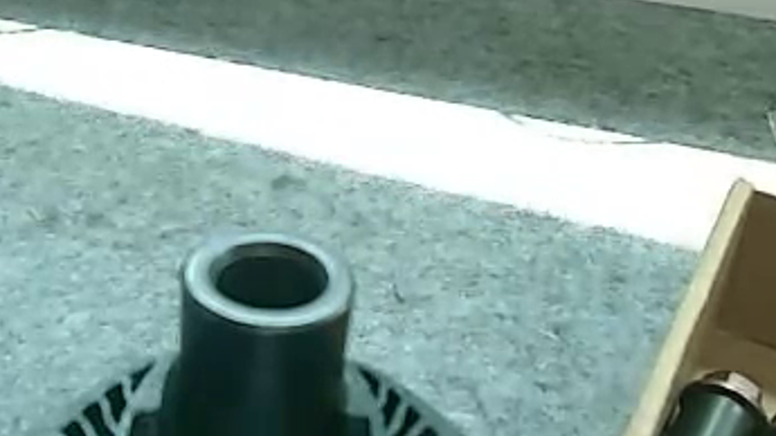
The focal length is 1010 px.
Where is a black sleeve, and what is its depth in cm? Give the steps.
Location: (259, 392)
Edges: (179, 393), (345, 404)
Size in pixels = √((345 − 179)² + (404 − 393)²) = 166 px
Actual size ≈ 1.9 cm
Depth = focal length × actual size ÷ size in pixels = 1010 × 1.9 ÷ 166 = 11.6 cm
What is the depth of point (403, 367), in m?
0.28
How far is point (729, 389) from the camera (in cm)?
24.7
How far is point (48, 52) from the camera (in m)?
0.41
